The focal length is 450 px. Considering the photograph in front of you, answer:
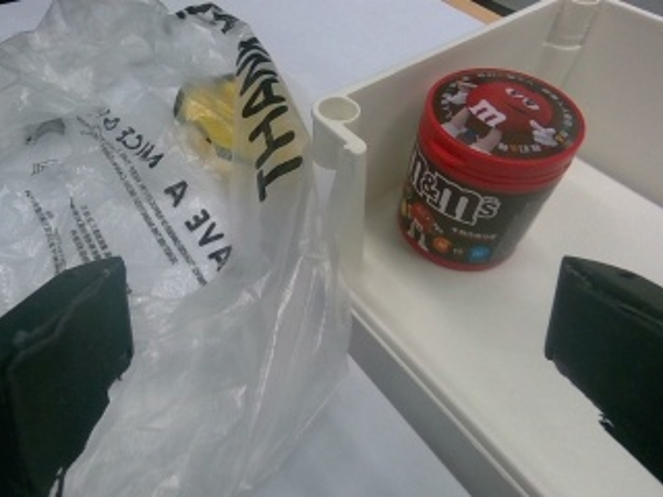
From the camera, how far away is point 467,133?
0.594 ft

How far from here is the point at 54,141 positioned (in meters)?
0.26

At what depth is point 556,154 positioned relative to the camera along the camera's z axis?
177 millimetres

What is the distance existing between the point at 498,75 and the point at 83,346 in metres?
0.20

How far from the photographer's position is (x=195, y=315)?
172 mm

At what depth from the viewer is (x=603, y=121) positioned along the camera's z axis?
10.80 inches

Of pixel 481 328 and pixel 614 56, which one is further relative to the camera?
pixel 614 56

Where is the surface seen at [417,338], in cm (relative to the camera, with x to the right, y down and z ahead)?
(3.9, 4.1, 20.8)

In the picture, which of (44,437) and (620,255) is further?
(620,255)

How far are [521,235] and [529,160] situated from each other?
0.05m

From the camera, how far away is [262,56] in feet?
0.82

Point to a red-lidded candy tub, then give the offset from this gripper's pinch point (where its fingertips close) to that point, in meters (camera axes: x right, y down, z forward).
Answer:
(485, 164), offset (0.058, -0.039, 0.065)

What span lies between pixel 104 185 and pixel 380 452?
19.3 centimetres

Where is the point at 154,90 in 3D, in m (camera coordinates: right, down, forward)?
(-0.120, -0.108, 0.297)

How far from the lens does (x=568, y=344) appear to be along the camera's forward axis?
3.52 inches

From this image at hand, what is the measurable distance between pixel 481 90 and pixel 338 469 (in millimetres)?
166

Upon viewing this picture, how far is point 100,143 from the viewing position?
0.25m

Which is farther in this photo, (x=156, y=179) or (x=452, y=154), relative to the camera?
(x=156, y=179)
